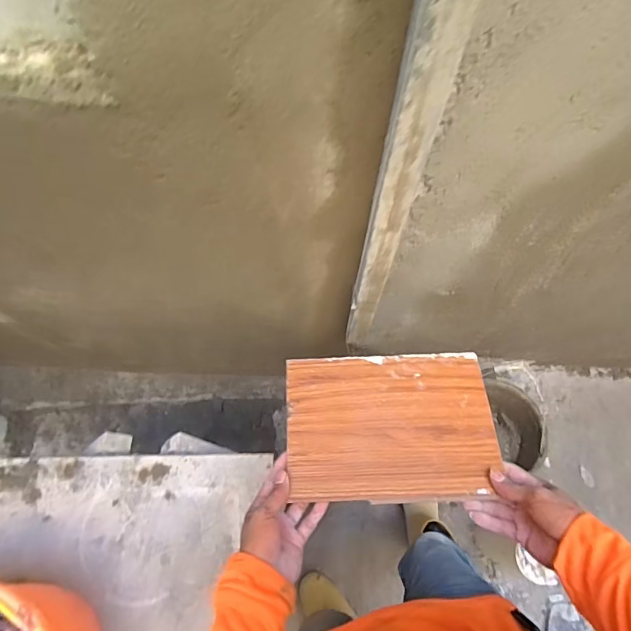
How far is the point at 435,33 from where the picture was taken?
0.308 metres

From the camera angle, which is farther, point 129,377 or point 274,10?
point 129,377

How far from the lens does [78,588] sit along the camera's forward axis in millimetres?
741

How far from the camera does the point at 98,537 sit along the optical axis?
2.519 feet

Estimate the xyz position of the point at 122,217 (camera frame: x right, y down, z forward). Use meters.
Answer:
(-0.255, -0.130, 0.609)

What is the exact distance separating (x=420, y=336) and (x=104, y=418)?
0.973 meters

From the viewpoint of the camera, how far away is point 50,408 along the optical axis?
138.3 centimetres

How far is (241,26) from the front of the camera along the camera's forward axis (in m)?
0.347

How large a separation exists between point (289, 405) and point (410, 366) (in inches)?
7.29

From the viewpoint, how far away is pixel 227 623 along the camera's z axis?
455 mm

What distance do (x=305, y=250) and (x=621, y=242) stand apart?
542mm

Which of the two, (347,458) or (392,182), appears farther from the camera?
(347,458)

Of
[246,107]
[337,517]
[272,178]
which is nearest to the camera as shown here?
[246,107]

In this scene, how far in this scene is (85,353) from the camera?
3.915ft

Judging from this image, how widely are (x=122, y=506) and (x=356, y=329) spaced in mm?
508

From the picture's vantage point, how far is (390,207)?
0.492 m

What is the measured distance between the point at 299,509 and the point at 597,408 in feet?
3.909

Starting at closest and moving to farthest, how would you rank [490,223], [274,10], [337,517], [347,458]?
[274,10] → [347,458] → [490,223] → [337,517]

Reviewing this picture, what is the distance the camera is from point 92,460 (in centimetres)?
81.1

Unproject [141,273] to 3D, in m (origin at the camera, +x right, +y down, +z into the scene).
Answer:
(-0.292, -0.071, 0.775)

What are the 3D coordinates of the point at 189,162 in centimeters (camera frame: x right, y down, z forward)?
(-13.6, -16.5, 49.8)

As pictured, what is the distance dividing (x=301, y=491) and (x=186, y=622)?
354mm

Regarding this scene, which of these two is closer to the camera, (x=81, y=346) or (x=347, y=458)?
(x=347, y=458)
